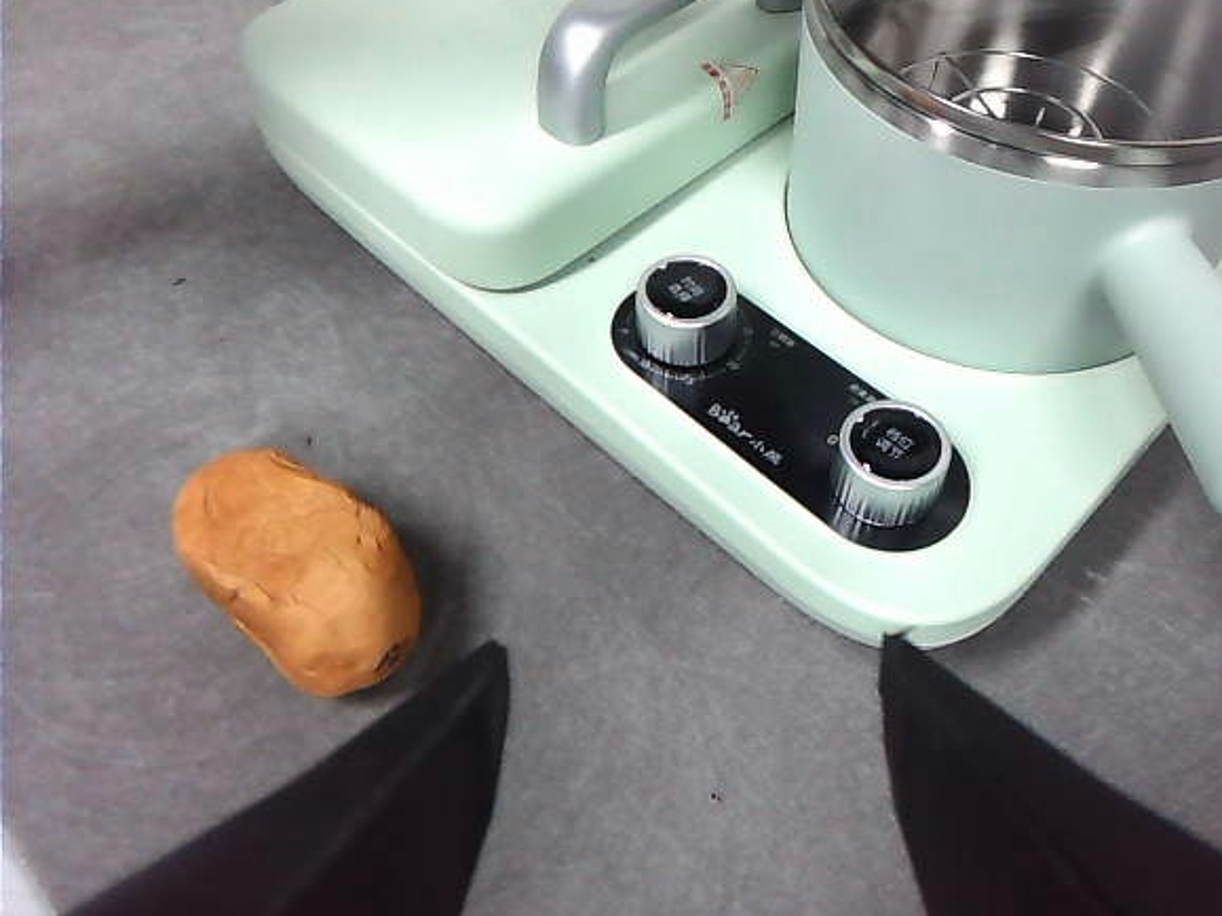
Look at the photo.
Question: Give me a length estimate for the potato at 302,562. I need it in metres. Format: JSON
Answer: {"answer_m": 0.088}

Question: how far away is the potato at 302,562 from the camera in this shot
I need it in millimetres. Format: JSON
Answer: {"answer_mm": 282}

